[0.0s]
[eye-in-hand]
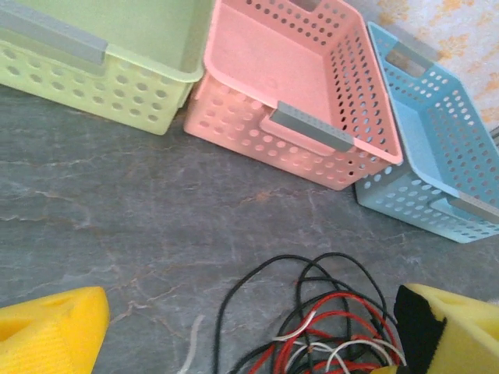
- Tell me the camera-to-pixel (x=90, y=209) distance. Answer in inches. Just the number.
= 9
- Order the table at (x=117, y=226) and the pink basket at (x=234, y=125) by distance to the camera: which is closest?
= table
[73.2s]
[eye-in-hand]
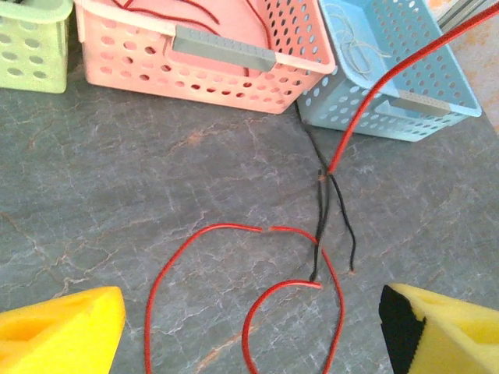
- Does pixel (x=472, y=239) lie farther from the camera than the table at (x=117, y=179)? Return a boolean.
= True
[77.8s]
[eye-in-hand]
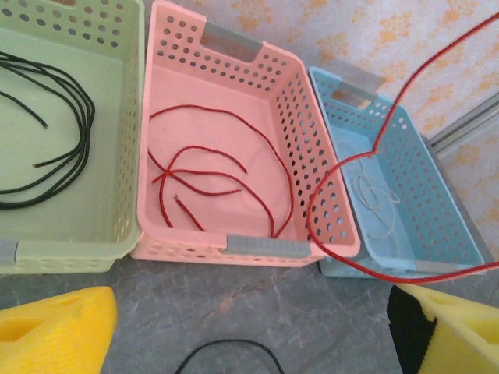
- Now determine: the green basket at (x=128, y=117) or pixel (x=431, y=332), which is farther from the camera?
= green basket at (x=128, y=117)
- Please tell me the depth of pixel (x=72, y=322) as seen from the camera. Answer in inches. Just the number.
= 3
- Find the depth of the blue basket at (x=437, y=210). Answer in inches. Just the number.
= 17
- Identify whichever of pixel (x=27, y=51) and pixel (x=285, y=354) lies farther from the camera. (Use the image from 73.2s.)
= pixel (x=285, y=354)
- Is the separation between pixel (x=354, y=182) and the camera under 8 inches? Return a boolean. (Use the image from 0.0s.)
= False
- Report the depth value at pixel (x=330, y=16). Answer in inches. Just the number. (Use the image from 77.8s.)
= 17
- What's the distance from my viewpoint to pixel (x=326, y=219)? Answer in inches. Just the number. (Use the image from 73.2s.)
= 12
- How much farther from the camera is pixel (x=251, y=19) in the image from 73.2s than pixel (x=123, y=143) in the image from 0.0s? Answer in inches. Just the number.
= 5
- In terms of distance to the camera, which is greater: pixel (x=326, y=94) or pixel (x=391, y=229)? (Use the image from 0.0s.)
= pixel (x=326, y=94)
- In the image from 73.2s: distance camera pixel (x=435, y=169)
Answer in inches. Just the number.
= 16
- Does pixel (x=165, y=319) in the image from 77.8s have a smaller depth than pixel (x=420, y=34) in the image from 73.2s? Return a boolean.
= True
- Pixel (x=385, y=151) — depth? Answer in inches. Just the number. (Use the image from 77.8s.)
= 21
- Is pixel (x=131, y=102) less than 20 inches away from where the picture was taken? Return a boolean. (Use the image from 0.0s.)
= True
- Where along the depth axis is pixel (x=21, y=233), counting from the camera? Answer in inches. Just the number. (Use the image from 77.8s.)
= 9
